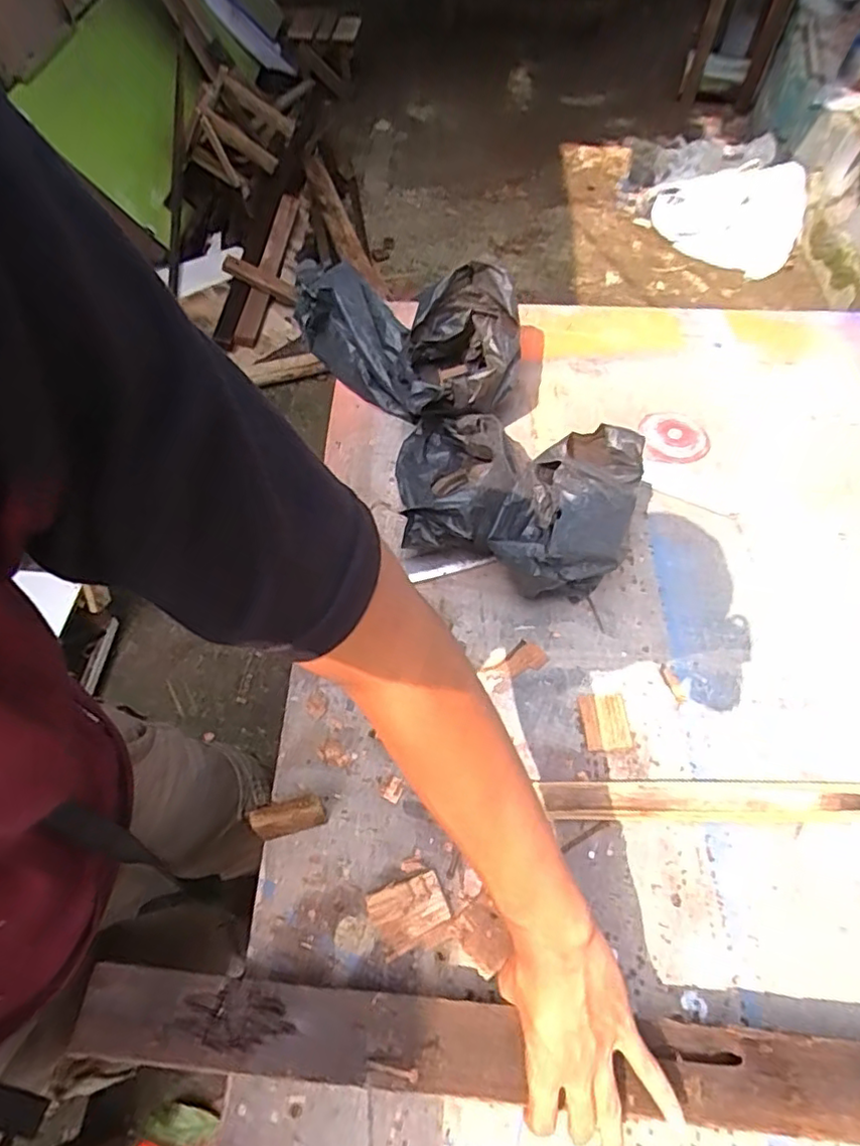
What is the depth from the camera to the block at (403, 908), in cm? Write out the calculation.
Opposite edges: (374, 933), (447, 901)
True size parallel to the image plane ≈ 7.0 cm
Size in pixels = √((447 − 374)² + (933 − 901)²) = 80 px
Focal length ≈ 630 px
Distance = focal length × true size / size in pixels = 630 × 7.0 / 80 = 55.1 cm
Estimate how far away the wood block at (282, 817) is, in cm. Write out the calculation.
Opposite edges: (249, 827), (325, 807)
True size parallel to the image plane ≈ 7.0 cm
Size in pixels = √((325 − 249)² + (827 − 807)²) = 79 px
Distance = focal length × true size / size in pixels = 630 × 7.0 / 79 = 55.8 cm
